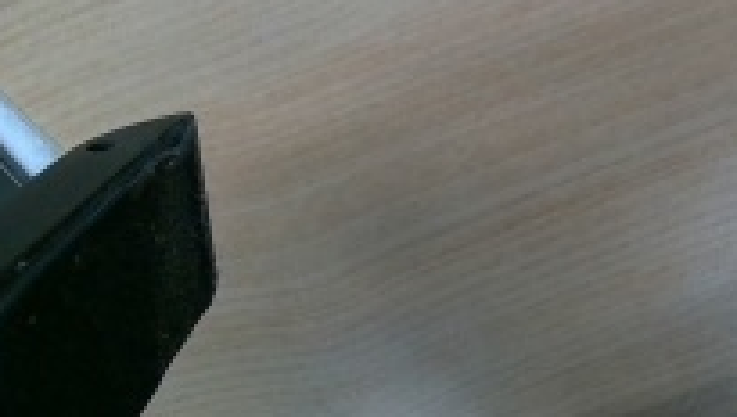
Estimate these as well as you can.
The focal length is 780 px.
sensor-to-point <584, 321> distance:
12.8 centimeters
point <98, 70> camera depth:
13.3 centimeters
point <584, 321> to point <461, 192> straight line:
3.0 centimeters
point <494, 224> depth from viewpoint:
12.6 centimeters
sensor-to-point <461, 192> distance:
12.6 centimeters
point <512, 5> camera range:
11.5 centimeters
